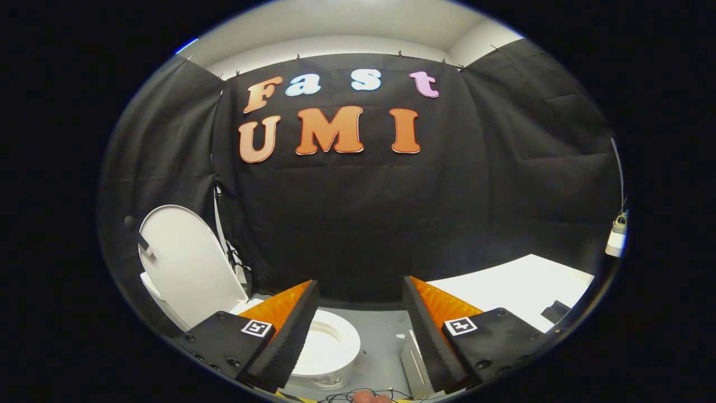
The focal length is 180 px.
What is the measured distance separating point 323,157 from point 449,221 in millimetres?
869

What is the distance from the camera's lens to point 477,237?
1008mm

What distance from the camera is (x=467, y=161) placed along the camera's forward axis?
94.8 centimetres

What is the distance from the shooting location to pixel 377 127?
0.943 meters

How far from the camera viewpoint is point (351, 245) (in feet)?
3.502

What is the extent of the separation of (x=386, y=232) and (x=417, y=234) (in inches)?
7.26

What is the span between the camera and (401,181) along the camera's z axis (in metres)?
0.979

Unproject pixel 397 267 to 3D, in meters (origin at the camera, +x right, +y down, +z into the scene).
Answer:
(0.217, 0.457, 1.066)

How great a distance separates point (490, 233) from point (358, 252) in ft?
3.047

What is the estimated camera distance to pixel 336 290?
44.90 inches

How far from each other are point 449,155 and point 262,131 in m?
1.242

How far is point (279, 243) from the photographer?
1.139 m

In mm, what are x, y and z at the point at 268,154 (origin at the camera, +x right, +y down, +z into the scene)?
(-629, -381, 1032)

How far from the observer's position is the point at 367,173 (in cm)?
99.4

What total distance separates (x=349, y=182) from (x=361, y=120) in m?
0.432

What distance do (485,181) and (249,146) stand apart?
64.35 inches

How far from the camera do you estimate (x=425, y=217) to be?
39.85 inches

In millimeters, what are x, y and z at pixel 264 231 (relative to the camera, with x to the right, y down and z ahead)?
(-708, 223, 1140)
